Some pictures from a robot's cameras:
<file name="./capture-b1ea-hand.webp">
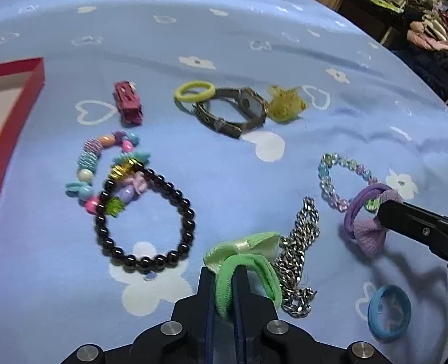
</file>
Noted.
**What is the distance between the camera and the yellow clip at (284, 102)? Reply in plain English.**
The range from the camera to the yellow clip at (284, 102) is 214 mm.

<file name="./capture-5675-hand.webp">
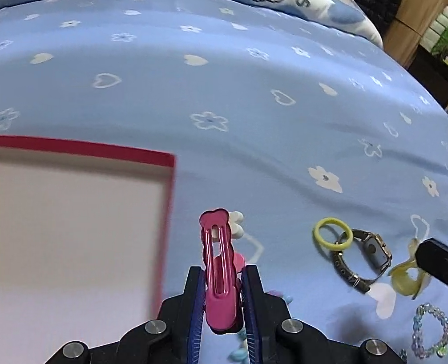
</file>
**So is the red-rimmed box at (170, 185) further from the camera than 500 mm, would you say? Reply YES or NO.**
NO

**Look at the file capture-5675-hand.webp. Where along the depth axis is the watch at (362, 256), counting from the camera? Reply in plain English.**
The depth of the watch at (362, 256) is 223 mm.

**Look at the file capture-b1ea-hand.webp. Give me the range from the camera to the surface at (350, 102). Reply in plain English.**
Looking through the camera, the surface at (350, 102) is about 271 mm away.

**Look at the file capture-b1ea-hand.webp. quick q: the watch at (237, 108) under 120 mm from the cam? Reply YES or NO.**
NO

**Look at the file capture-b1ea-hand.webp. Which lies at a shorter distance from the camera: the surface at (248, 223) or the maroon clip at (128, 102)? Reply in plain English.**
Between the surface at (248, 223) and the maroon clip at (128, 102), the one more in the foreground is the surface at (248, 223).

